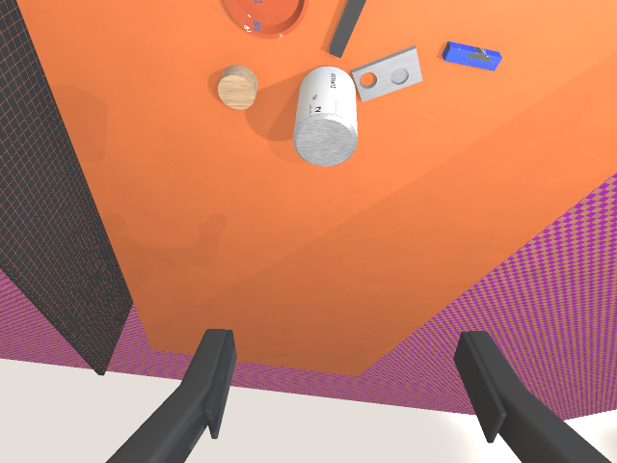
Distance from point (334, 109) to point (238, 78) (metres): 0.14
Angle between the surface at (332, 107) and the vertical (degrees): 0
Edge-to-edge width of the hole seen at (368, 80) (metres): 0.02
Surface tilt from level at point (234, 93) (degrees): 0
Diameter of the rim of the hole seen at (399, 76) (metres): 0.02
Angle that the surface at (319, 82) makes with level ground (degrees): 90
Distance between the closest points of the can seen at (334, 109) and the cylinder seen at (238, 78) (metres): 0.06
